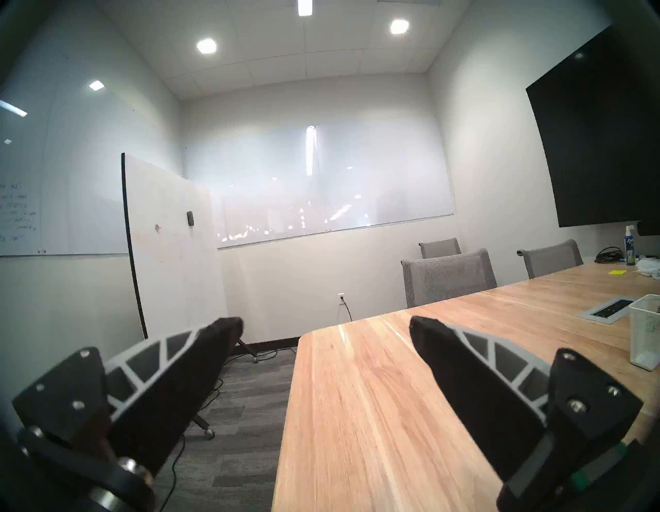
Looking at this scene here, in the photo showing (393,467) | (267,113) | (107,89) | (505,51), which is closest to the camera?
(393,467)

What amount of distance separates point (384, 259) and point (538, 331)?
2.21m

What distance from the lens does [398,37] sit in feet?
7.23

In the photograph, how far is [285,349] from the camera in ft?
8.85

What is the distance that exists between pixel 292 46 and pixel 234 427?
3229mm

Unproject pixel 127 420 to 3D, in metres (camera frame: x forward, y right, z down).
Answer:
(0.048, -0.048, 0.040)

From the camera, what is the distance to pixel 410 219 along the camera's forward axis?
2.78 metres

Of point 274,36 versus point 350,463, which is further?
point 274,36

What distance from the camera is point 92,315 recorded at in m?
1.22

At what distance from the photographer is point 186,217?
1989 mm

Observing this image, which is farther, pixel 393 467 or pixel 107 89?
pixel 107 89

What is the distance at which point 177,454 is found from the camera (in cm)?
120.1

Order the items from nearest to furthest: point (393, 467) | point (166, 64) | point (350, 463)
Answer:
point (393, 467), point (350, 463), point (166, 64)

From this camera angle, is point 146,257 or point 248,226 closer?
point 146,257

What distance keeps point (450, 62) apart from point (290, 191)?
2.18 m

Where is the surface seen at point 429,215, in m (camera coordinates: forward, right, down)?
(2.794, 1.142, -0.444)

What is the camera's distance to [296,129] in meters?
2.73

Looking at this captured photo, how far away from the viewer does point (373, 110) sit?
2.78 metres

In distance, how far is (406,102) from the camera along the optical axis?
9.185 feet

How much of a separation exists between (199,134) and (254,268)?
5.453ft

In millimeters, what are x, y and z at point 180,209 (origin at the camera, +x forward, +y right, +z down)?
(1923, -1192, -361)

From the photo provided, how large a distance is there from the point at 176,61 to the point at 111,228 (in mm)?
1770

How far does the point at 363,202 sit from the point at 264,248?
1.19 m
